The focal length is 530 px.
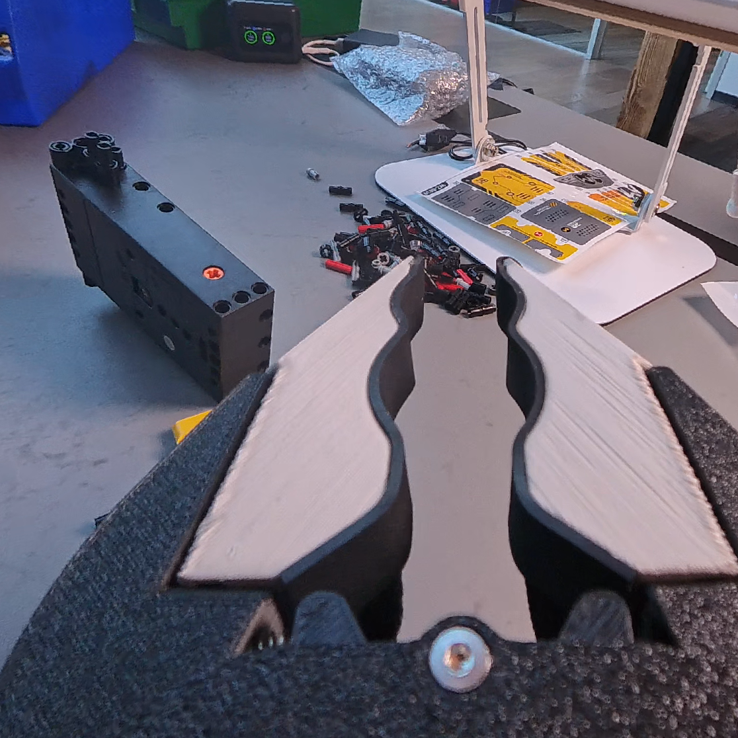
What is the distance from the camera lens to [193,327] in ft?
0.720

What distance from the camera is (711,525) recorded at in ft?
0.210

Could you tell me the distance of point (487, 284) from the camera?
0.306m

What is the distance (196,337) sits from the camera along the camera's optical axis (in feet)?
0.725

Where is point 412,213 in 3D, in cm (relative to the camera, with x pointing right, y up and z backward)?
(3.4, 11.1, -36.4)

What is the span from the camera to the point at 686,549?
62mm

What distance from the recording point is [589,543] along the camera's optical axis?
0.213ft

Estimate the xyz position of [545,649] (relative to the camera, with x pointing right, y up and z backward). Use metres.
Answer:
(0.018, -0.027, -0.053)

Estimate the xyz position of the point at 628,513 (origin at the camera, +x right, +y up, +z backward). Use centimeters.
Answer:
(3.5, -1.9, -6.7)

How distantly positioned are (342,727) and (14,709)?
33 mm

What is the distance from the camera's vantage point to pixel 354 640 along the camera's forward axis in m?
0.061

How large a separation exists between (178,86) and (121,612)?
0.561m

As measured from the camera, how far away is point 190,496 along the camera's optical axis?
80 millimetres

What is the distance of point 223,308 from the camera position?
8.10 inches

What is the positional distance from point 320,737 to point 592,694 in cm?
2.5
